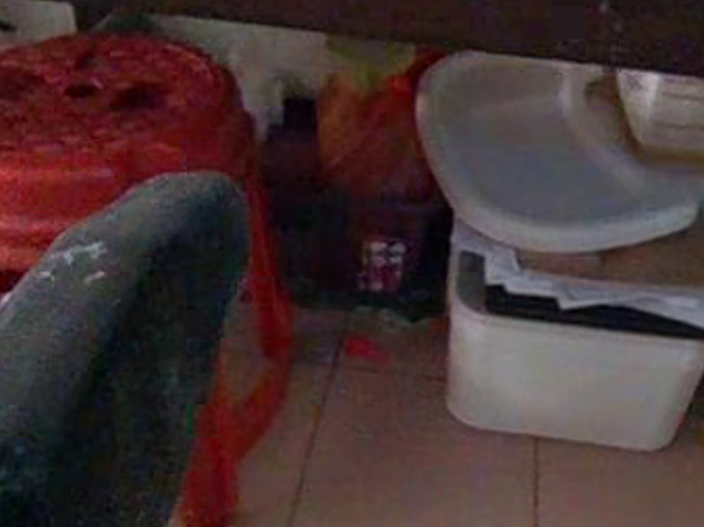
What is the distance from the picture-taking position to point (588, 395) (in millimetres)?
992

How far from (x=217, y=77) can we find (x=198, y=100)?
4.5cm

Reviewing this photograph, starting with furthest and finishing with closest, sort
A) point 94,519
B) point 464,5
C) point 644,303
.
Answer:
1. point 644,303
2. point 464,5
3. point 94,519

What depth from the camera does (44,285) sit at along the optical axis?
0.243ft

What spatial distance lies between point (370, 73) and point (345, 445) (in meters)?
0.464

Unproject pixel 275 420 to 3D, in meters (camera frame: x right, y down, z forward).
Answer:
(-0.090, 0.190, 1.094)

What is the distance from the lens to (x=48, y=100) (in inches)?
31.01

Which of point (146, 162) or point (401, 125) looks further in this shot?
point (401, 125)

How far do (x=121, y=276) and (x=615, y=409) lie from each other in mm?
1000

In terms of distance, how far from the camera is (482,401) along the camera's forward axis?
103.3cm

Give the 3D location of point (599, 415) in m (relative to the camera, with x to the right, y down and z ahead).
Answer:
(0.298, 0.183, 1.013)

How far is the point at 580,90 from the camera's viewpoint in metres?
1.127

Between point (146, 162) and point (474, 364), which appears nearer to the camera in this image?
point (146, 162)

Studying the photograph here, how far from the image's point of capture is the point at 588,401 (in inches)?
39.30

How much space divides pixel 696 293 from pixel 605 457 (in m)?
0.256

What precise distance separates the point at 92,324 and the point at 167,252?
1.2 cm

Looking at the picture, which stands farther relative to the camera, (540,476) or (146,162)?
(540,476)

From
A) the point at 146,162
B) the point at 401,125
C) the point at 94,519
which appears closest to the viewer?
the point at 94,519

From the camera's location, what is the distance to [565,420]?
1029 millimetres

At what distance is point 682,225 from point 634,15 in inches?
20.33

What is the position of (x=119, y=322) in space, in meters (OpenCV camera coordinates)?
(-0.018, 0.005, 0.073)

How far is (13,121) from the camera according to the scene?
0.760 meters

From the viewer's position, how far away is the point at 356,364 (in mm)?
1155
